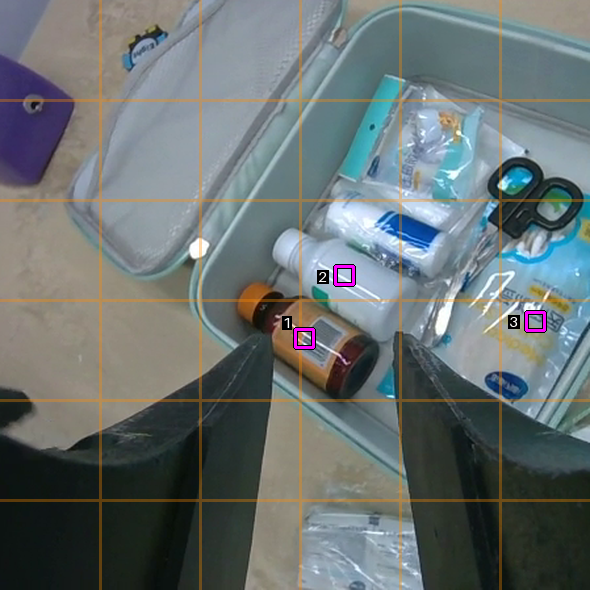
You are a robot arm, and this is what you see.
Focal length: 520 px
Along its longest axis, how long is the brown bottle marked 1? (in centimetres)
About 10.5 cm.

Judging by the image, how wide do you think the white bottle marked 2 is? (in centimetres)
About 4.1 cm.

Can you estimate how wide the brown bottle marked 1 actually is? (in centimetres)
About 4.3 cm.

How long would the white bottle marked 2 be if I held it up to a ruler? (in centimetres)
About 10.6 cm.

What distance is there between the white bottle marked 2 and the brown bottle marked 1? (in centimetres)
About 4.7 cm.

